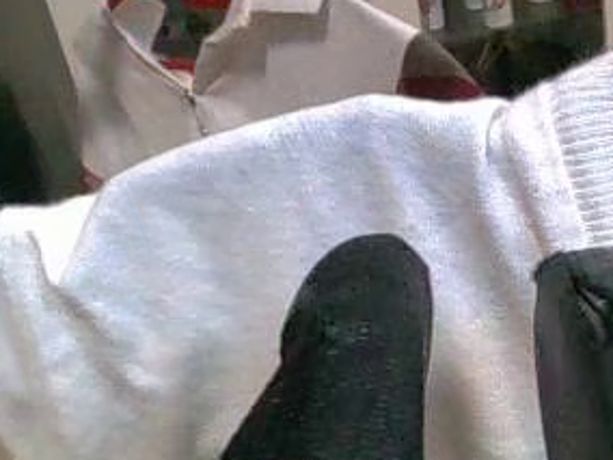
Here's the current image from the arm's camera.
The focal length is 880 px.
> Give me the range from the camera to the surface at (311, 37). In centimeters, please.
Approx. 46.9 cm.
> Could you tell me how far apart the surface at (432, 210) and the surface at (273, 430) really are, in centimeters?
Approx. 6.8 cm.
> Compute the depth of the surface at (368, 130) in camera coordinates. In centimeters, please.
Approx. 13.4 cm.
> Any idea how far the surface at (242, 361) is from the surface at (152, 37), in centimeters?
Approx. 44.8 cm.
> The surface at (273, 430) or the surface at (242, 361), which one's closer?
The surface at (273, 430).
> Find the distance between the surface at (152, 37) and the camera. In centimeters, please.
Approx. 57.1 cm.
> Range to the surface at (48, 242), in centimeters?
Approx. 16.6 cm.
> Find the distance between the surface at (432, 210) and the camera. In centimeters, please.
Approx. 13.1 cm.
